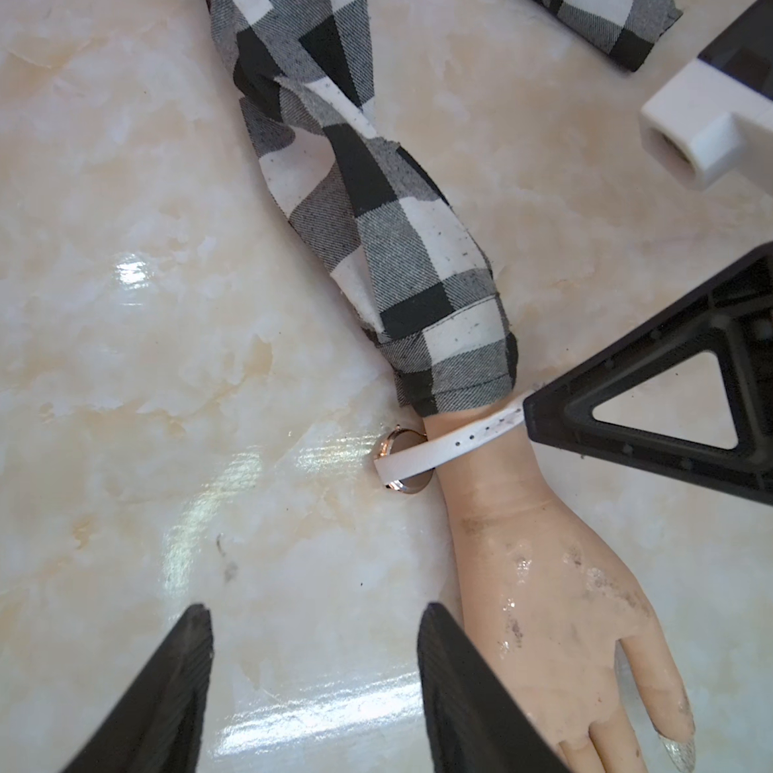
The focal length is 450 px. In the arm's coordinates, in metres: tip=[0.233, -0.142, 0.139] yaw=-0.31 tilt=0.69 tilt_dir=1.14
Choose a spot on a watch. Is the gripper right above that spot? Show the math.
Watch: pixel (437, 449)
Spot straight below the gripper: (298, 542)
Gap right in the image ≈ 0.057 m
Gap up in the image ≈ 0.039 m
Image right, in the arm's axes = (cos(yaw), sin(yaw)) = (cos(-0.31), sin(-0.31)) = (0.952, -0.305)
Image up, in the arm's axes = (-sin(yaw), cos(yaw)) = (0.305, 0.952)
Move = gap right × image right + gap up × image up = 0.057 × (0.952, -0.305) + 0.039 × (0.305, 0.952) = (0.066, 0.020) m
New position = tip + move = (0.233, -0.142) + (0.066, 0.020) = (0.299, -0.122) m
Distance to move = √(0.066² + 0.020²) = 0.069 m
Lined up (within 0.02 m)? 0.069 ≥ 0.02, so no
